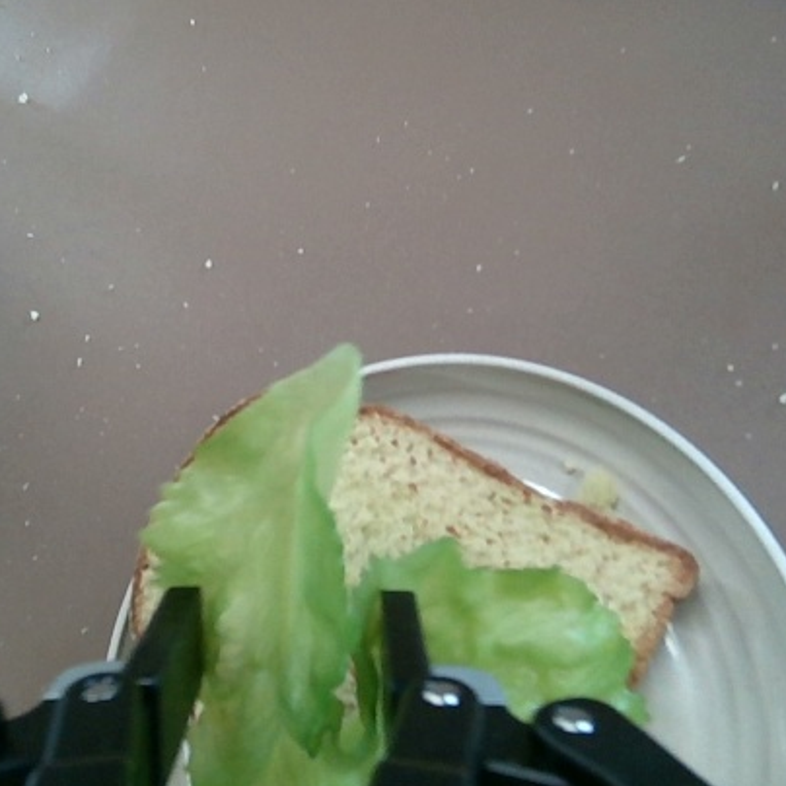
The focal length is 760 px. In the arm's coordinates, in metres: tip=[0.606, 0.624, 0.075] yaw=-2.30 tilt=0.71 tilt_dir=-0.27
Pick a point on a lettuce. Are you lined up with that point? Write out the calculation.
Lettuce: at (267, 535)
Where the gripper would land if lowered vertically: (292, 635)
Gap right in the picture ≈ 0.006 m (as if seen from straight overhead; perspective puts the point's pixel left of the landing spot)
Gap up in the picture ≈ 0.015 m
Picture right, in the arm's axes = (cos(yaw), sin(yaw)) = (cos(-2.30), sin(-2.30)) = (-0.666, -0.746)
Picture up, in the arm's axes = (-sin(yaw), cos(yaw)) = (0.746, -0.666)
Move = gap right × picture right + gap up × picture up = 0.006 × (-0.666, -0.746) + 0.015 × (0.746, -0.666) = (0.007, -0.014) m
New position = tip + move = (0.606, 0.624) + (0.007, -0.014) = (0.613, 0.610) m
Length of the move = √(0.007² + (-0.014)²) = 0.016 m
Lined up (within 0.02 m)? 0.016 < 0.02, so yes
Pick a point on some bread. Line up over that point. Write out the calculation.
Bread: at (512, 535)
Where the gripper would land if lowered vertically: (292, 635)
Gap right in the picture ≈ 0.043 m
Gap up in the picture ≈ 0.030 m
Picture right, in the arm's axes = (cos(yaw), sin(yaw)) = (cos(-2.30), sin(-2.30)) = (-0.666, -0.746)
Picture up, in the arm's axes = (-sin(yaw), cos(yaw)) = (0.746, -0.666)
Move = gap right × picture right + gap up × picture up = 0.043 × (-0.666, -0.746) + 0.030 × (0.746, -0.666) = (-0.006, -0.052) m
New position = tip + move = (0.606, 0.624) + (-0.006, -0.052) = (0.600, 0.572) m
Length of the move = √((-0.006)² + (-0.052)²) = 0.052 m
Lined up before moving (within 0.02 m)? 0.052 ≥ 0.02, so no
